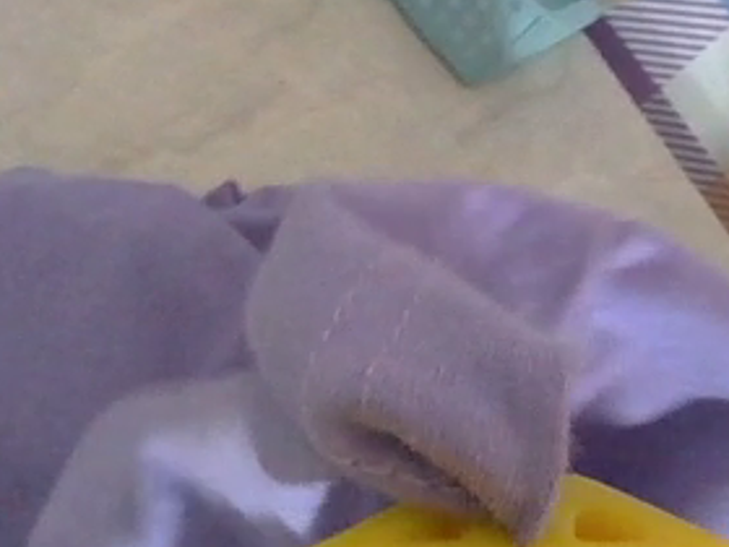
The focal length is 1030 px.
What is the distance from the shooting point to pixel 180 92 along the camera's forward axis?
20.26 inches

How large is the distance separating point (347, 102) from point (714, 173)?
0.375 m

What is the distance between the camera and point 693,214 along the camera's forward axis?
2.348 feet

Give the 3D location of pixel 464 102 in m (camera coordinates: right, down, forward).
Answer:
(0.063, -0.107, 0.638)

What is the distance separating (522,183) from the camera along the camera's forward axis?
24.64 inches

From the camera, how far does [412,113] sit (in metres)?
0.603

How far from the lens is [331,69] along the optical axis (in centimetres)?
58.4

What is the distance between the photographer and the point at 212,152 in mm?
506

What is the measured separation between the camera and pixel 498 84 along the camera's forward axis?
2.195ft

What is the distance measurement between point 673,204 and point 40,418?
492mm

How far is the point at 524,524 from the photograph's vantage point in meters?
0.079

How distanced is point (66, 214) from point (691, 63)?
1.884 ft

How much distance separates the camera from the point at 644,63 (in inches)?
32.48

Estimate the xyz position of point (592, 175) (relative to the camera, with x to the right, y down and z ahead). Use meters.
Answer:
(0.153, -0.065, 0.672)

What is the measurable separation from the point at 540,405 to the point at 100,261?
318 millimetres

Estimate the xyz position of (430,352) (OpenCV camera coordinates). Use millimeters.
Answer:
(6, 7, 88)
